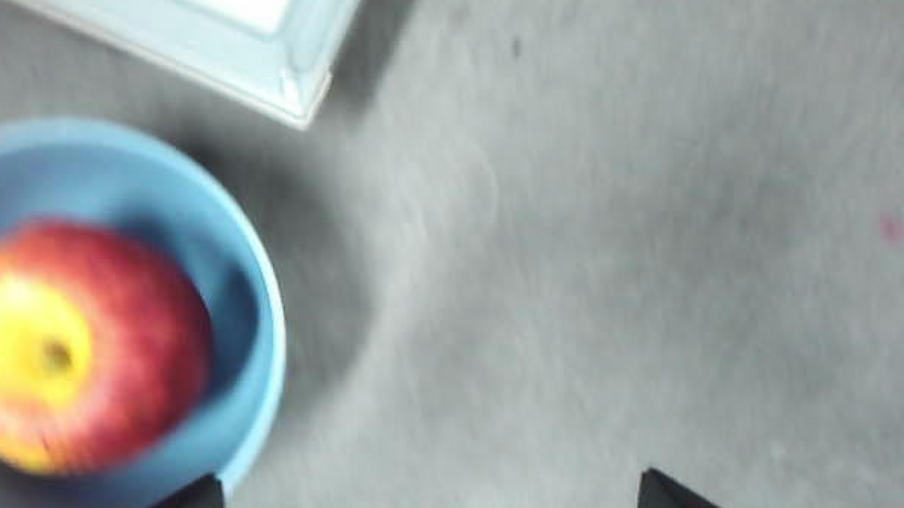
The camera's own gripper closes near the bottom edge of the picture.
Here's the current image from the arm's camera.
Query: What's the along-axis gap between the gripper tips and the bowl at (x=244, y=287)? Round it.
Result: 0.11m.
Query: Looking at the image, is the bowl at (x=244, y=287) situated on the gripper's left or right?
Result: Left.
